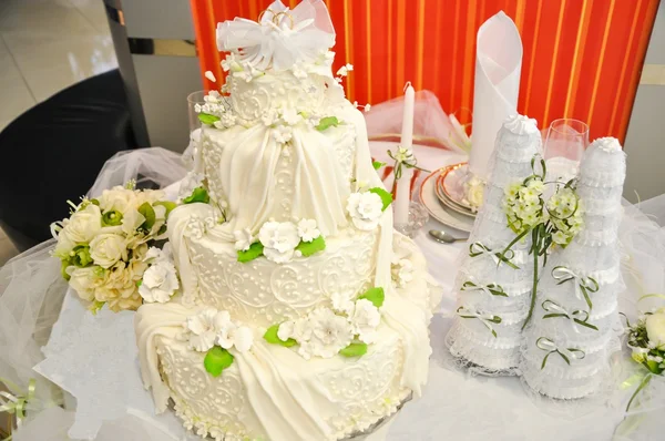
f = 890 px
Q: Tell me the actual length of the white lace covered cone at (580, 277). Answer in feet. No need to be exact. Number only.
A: 1
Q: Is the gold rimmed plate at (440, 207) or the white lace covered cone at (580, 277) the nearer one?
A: white lace covered cone
